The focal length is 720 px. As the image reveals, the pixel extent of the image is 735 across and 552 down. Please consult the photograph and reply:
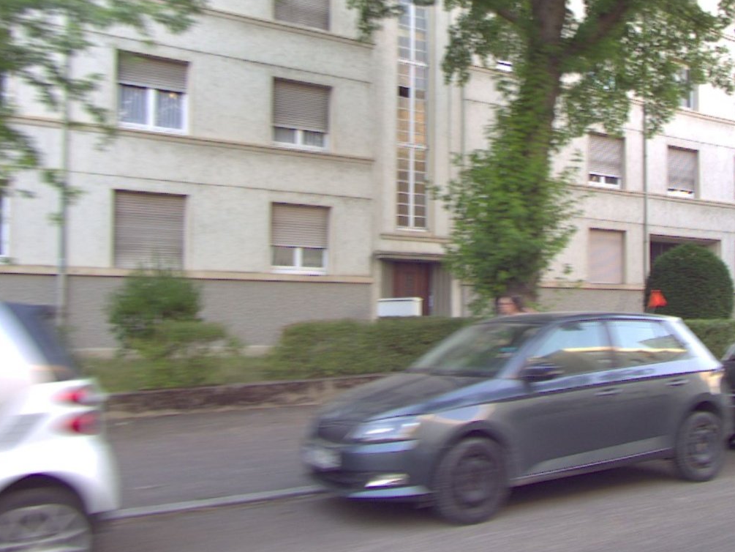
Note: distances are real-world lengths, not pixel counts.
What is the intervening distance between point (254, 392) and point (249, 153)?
8.87 metres

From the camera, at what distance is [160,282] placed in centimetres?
1258

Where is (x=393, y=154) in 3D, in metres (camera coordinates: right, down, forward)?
(0.73, -3.23, 19.92)

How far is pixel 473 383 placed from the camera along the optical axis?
5.10 m

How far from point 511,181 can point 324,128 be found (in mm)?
9206

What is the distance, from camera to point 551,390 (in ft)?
18.0

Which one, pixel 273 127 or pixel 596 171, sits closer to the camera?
pixel 273 127

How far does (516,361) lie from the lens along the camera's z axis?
541cm

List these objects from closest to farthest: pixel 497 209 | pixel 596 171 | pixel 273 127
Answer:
pixel 497 209 < pixel 273 127 < pixel 596 171

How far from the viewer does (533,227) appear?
11007mm

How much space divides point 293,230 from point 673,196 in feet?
45.5

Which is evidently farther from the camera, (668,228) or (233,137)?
(668,228)

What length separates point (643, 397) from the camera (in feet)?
19.7

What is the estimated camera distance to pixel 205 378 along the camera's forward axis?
10.4 metres

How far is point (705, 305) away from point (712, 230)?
10.2m

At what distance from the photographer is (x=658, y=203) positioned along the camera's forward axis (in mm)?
23840

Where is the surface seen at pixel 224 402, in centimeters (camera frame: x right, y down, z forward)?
(-193, 166, 1005)

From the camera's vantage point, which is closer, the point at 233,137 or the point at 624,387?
the point at 624,387

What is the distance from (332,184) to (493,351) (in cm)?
1362

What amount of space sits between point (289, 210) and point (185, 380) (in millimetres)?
8957

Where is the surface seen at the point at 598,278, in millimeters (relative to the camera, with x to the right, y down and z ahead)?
(7433, 63, 22558)

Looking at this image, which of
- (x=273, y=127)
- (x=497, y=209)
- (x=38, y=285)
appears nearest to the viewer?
(x=497, y=209)

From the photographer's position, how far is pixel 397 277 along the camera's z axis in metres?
20.2
